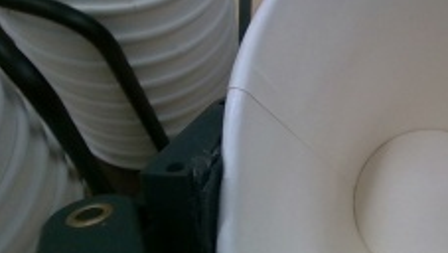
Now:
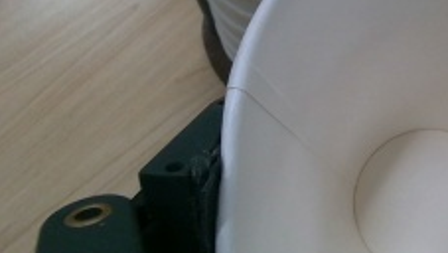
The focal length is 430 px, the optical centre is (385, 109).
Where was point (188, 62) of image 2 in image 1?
out of view
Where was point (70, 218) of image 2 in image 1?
on the gripper
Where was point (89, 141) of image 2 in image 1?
out of view
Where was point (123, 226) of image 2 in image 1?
on the gripper
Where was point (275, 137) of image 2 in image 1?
moved
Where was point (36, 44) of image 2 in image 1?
out of view
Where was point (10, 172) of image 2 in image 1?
out of view
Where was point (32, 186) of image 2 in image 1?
out of view
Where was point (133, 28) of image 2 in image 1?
out of view
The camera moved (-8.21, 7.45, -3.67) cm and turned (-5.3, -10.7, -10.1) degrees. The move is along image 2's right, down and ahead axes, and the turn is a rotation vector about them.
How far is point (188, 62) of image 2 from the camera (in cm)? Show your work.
Match in image 1: out of view, so can't triangulate
Depth by eye ≈ 24.8 cm
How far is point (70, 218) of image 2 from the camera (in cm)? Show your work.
Match in image 1: it moves with the camera, so can't triangulate
Depth by eye ≈ 6.3 cm
